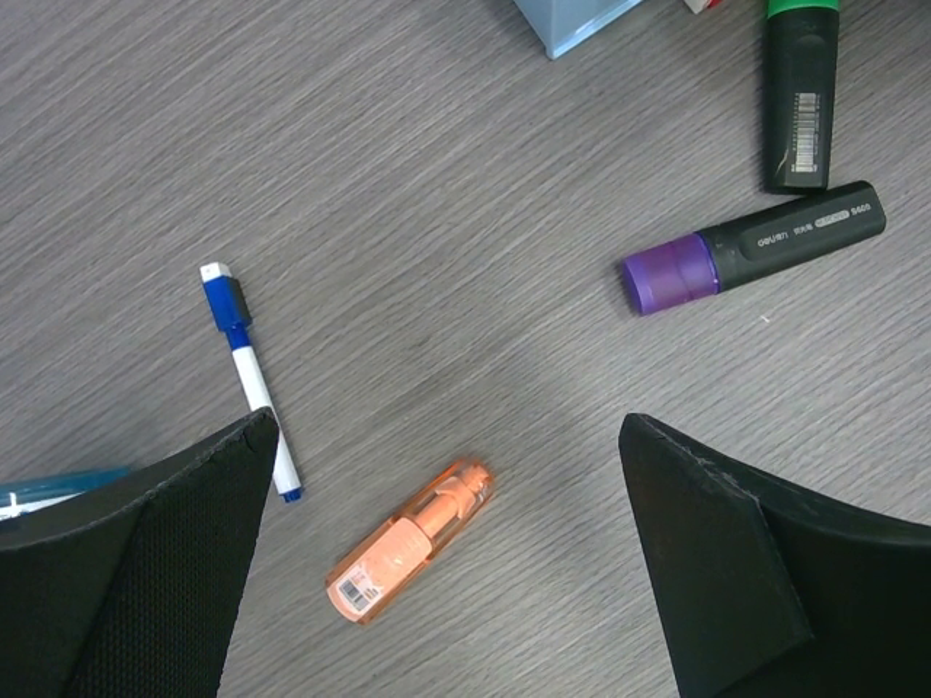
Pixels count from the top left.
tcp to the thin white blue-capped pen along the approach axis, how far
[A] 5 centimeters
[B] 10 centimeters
B
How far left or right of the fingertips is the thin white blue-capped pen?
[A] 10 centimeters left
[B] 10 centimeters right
A
